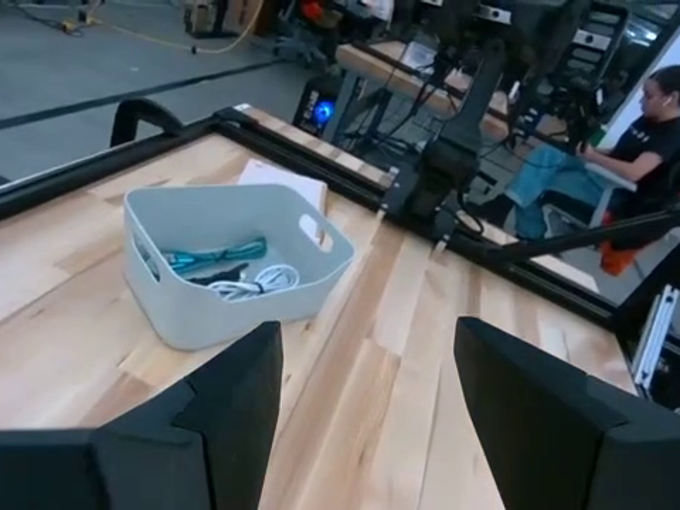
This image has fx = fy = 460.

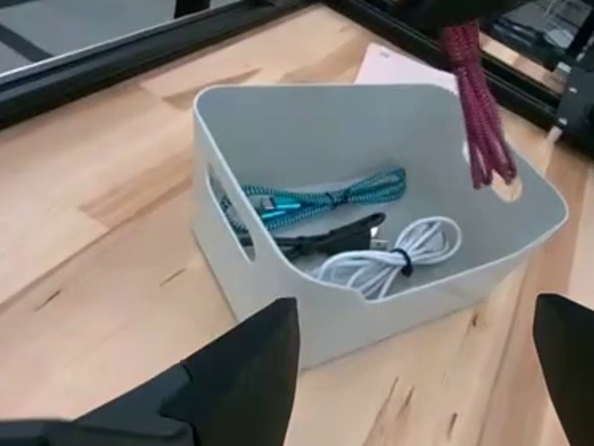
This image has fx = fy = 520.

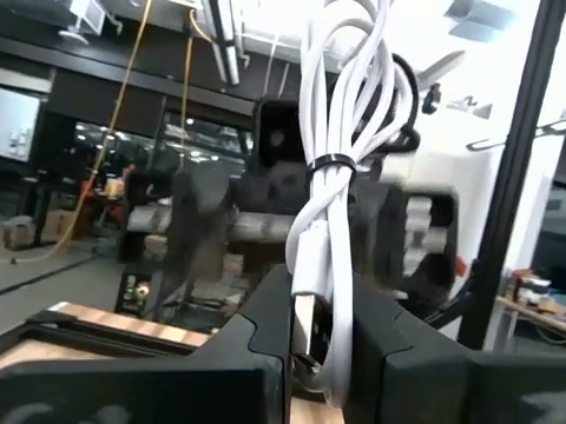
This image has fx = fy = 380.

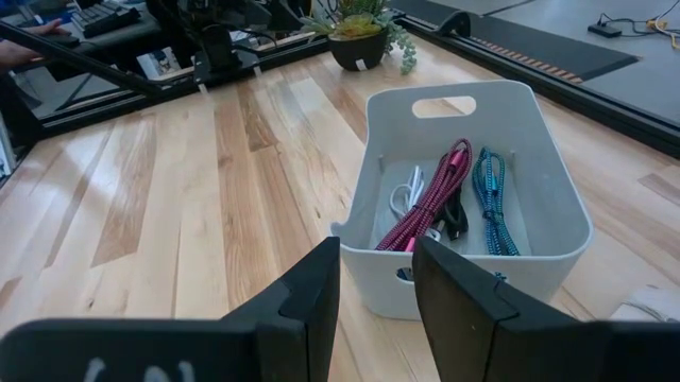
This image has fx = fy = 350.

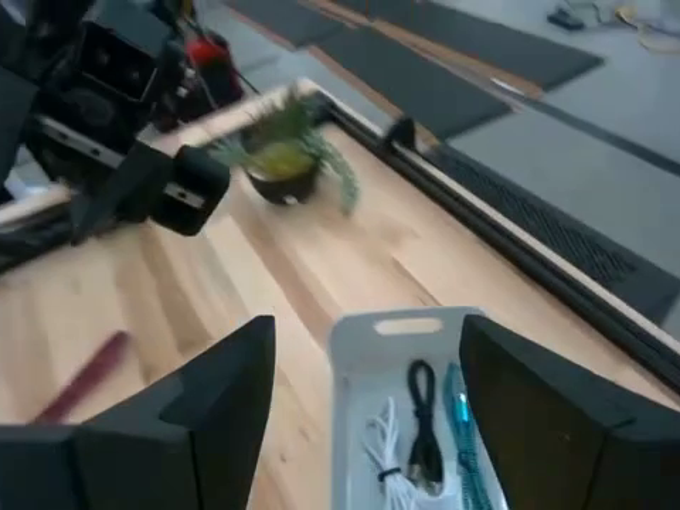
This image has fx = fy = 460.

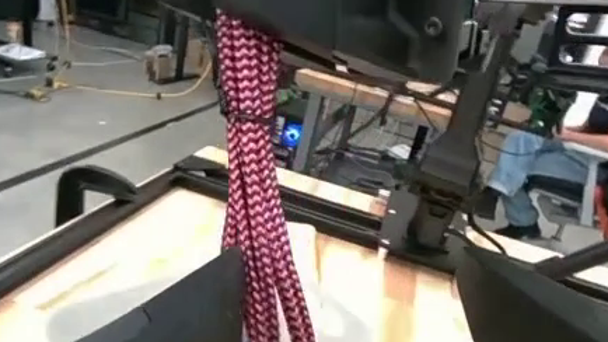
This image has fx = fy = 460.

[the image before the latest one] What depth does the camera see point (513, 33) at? 2.78 metres
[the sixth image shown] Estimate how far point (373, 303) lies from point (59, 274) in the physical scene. 0.32 metres
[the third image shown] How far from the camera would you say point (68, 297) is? 2.96 metres
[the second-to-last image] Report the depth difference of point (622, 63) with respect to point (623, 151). 0.47 metres
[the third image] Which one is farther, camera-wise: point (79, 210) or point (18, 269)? Point (79, 210)
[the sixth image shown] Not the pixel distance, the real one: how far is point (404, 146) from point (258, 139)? 3.19 metres
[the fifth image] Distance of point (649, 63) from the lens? 2.35 metres
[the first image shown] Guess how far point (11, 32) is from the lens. 2.77 metres
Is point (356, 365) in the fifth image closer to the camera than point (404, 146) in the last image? Yes
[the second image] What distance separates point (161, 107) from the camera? 0.39 metres
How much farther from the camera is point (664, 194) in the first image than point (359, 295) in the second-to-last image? 1.61 metres
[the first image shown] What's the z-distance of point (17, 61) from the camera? 2.52 metres
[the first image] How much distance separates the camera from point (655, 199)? 2.15 metres
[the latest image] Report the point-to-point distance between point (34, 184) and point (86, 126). 0.89 metres
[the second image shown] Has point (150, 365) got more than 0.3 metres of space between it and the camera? No
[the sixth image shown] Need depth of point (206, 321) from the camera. 0.08 metres
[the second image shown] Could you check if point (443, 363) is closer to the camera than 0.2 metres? No
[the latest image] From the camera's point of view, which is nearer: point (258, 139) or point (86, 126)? Point (258, 139)
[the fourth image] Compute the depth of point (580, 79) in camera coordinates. 2.10 metres
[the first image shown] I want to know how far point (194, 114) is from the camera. 2.81 metres
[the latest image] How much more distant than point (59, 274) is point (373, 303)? 0.07 metres
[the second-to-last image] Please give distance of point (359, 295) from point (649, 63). 2.61 metres
